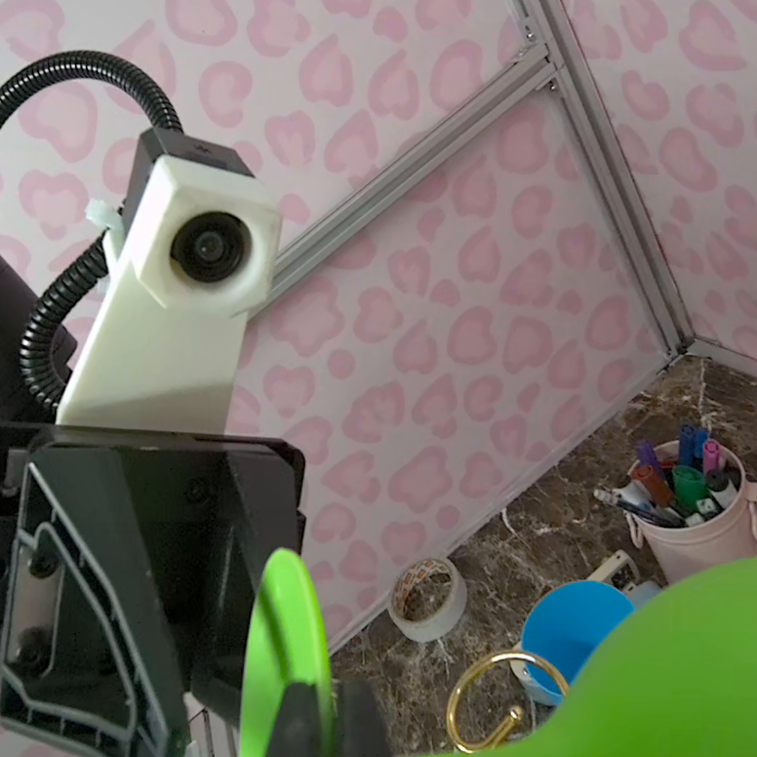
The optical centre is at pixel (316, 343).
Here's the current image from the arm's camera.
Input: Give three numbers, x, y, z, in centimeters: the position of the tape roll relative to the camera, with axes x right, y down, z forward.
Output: (11.9, 29.2, 72.3)
